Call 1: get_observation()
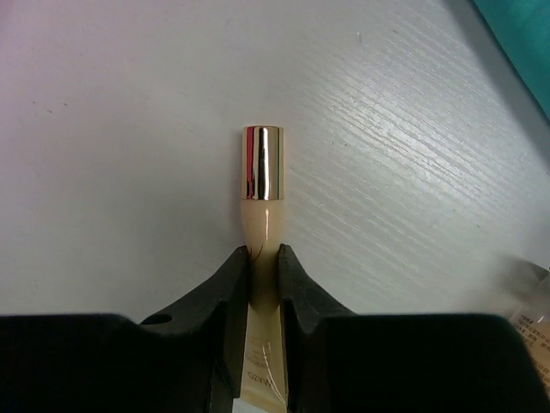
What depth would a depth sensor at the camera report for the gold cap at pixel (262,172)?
144 mm
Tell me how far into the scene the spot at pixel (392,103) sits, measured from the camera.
150 mm
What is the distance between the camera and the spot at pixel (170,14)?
146 mm
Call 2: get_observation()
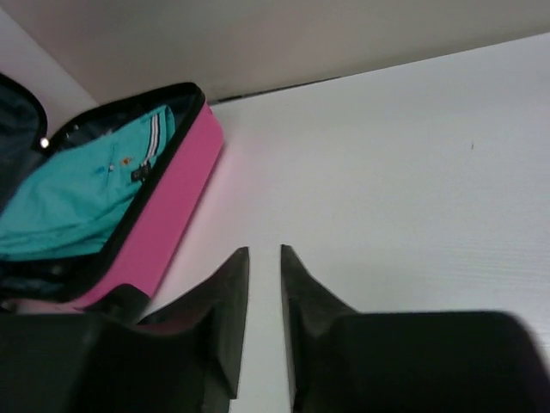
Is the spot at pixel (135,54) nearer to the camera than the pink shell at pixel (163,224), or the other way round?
the pink shell at pixel (163,224)
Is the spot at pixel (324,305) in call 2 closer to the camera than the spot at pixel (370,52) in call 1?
yes
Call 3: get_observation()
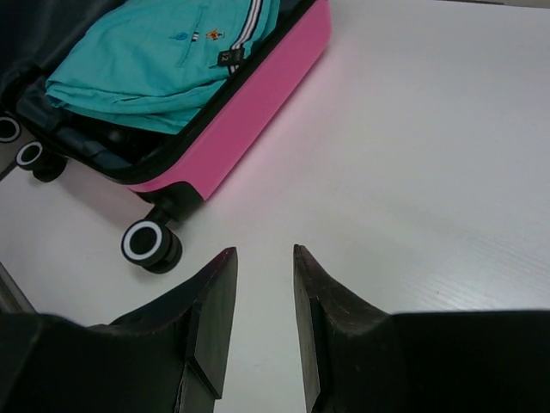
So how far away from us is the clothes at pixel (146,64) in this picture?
452 mm
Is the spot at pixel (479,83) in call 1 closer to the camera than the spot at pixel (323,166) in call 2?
yes
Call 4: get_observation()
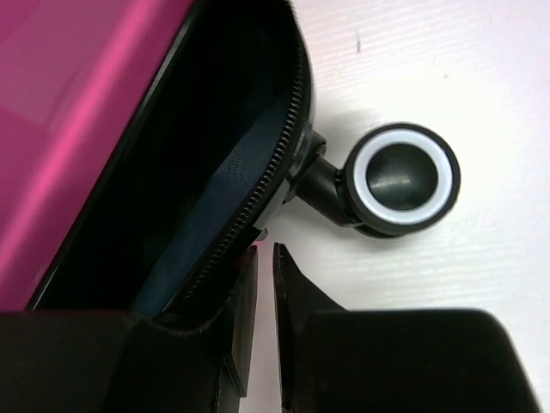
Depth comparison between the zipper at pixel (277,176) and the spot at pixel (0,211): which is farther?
the zipper at pixel (277,176)
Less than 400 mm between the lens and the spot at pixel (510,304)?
yes
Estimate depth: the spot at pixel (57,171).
89 mm
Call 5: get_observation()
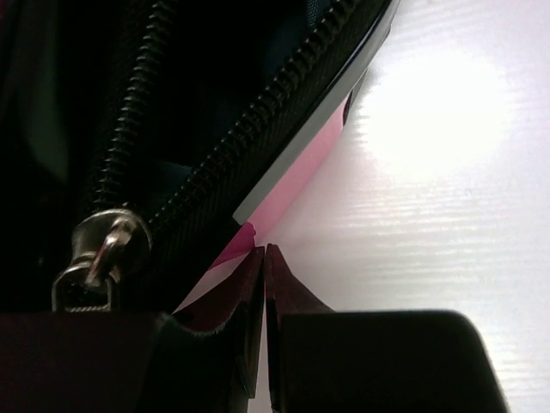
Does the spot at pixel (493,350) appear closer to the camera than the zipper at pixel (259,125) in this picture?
no
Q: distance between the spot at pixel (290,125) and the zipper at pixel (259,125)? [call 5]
9 mm
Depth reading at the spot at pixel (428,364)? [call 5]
30 mm
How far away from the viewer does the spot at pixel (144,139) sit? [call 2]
570 mm
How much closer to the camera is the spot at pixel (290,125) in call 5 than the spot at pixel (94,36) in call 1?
43 mm
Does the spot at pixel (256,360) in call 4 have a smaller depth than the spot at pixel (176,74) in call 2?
yes
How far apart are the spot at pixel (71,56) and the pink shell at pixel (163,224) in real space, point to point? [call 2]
602 mm
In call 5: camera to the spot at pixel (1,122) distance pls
159 mm
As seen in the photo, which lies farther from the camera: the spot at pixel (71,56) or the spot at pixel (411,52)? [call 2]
the spot at pixel (71,56)
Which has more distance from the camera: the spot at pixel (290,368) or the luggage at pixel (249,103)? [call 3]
the luggage at pixel (249,103)
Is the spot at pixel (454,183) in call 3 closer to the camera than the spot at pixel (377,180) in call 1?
no
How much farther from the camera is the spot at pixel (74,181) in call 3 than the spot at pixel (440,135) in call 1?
403 mm
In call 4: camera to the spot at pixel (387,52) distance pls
213 mm
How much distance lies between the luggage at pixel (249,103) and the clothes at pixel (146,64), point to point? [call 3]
161 mm
